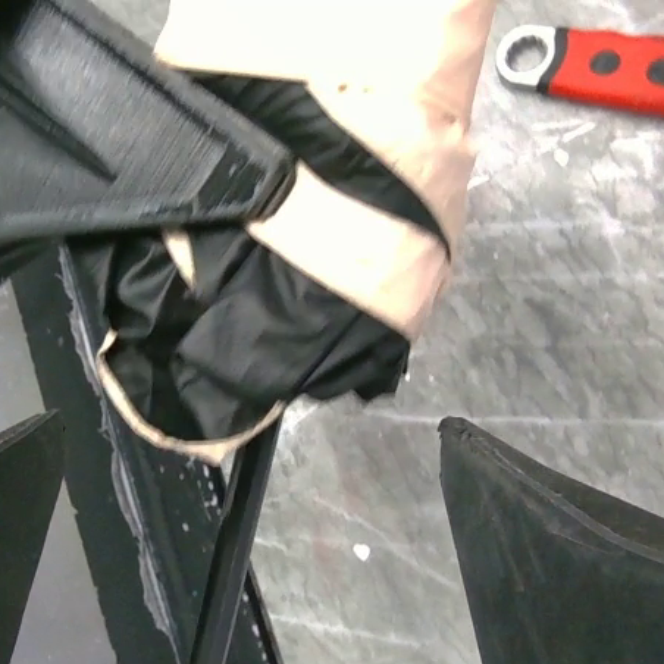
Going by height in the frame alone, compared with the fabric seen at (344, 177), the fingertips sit lower.
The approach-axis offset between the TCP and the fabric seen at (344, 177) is 1.7 centimeters.
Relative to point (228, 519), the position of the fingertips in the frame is higher.
